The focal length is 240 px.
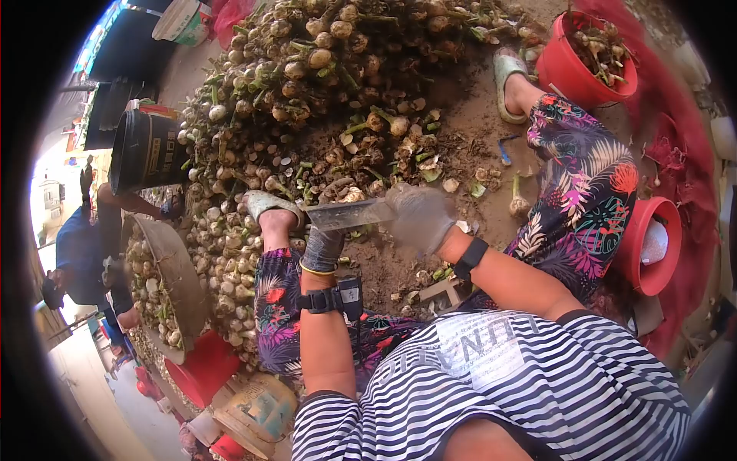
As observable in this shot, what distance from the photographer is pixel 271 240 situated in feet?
1.940

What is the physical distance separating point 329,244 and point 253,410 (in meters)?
0.914

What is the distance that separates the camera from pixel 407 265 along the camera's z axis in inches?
26.50

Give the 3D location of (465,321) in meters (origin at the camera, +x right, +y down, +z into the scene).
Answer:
(0.098, 0.109, 0.282)

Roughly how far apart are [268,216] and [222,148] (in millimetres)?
283

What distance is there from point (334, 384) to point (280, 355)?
0.618 ft

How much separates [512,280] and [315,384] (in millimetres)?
320

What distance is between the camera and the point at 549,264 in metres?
0.287

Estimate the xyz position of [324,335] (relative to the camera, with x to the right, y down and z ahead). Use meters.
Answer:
(-0.099, 0.147, 0.325)

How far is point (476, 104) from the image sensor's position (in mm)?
542

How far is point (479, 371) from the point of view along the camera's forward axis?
0.204 m

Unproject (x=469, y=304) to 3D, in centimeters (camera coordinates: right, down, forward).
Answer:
(15.2, 12.8, 42.1)

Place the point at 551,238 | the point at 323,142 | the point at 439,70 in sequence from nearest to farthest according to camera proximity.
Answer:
the point at 551,238
the point at 439,70
the point at 323,142

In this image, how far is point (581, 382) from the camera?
114 mm

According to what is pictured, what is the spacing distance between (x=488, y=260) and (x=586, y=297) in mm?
179

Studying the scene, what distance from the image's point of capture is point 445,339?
0.285 metres

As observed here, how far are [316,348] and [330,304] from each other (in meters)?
0.073

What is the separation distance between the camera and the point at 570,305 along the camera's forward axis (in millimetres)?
226

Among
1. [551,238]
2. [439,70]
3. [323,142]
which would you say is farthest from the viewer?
[323,142]

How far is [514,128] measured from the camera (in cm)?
54.1

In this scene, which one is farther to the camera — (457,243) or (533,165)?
(533,165)

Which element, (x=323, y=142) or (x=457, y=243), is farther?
(x=323, y=142)

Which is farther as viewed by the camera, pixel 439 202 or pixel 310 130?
pixel 310 130
